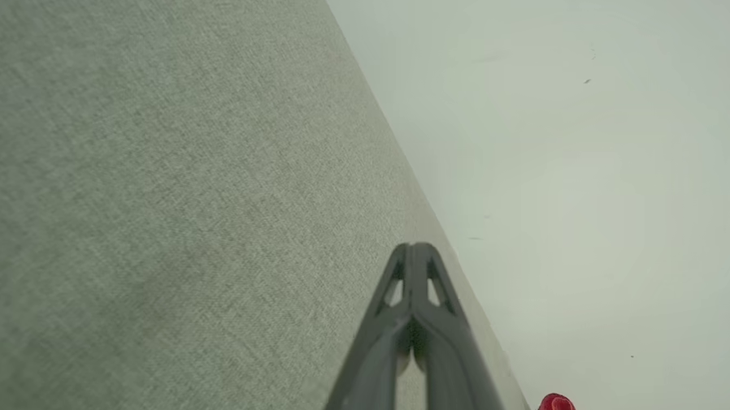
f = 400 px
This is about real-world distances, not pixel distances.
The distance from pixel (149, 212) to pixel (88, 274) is 3 centimeters.
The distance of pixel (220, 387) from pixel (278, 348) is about 3 centimeters.
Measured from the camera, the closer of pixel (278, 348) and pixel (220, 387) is pixel (220, 387).
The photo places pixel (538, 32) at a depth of 48 centimeters.
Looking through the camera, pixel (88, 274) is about 11 centimeters away.
